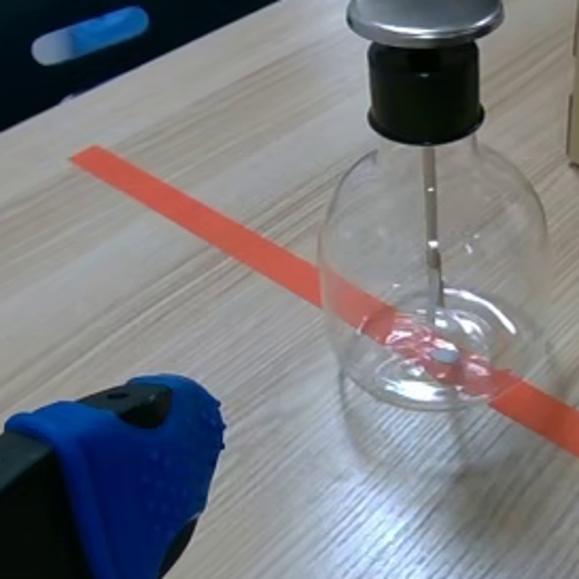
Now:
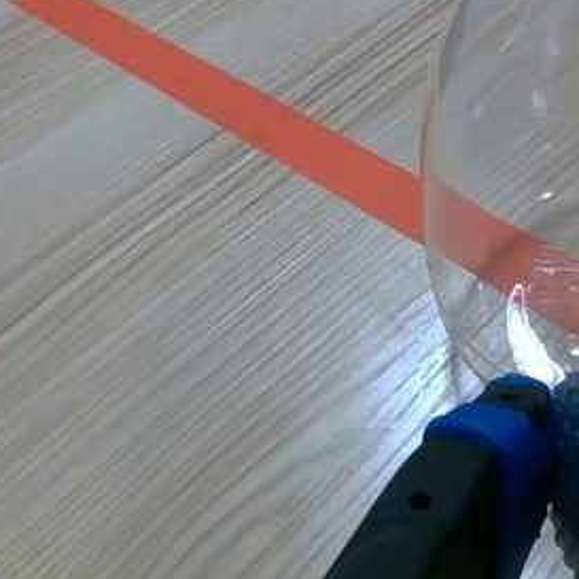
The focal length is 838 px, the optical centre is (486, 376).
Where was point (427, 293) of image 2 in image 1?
[326, 340]
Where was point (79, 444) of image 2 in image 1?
hidden
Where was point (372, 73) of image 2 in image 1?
[306, 211]
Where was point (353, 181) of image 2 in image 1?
[290, 276]
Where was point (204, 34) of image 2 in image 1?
[199, 184]
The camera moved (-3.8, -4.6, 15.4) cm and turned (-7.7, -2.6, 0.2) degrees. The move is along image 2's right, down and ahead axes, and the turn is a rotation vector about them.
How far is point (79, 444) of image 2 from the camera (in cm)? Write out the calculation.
In image 1: hidden, so can't triangulate
Depth ~ 20.0 cm
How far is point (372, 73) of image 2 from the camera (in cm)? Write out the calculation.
In image 1: (306, 211)
Lens distortion: small
Without the rotation = (306, 211) rotated by (7.7, 2.6, -0.2) degrees = (339, 93)
Shift in x = 339 - 372 = -33 px
Pixels from centre = 339 - 486 = -147 px
Depth = (focal length * move right - pixels from centre * move ahead) / shift = (838 * (-3.8) - (-147) * 15.4) / (-33) = (-3184.4 - (-2263.8)) / (-33) = -920.6 / (-33) = 27.9 cm
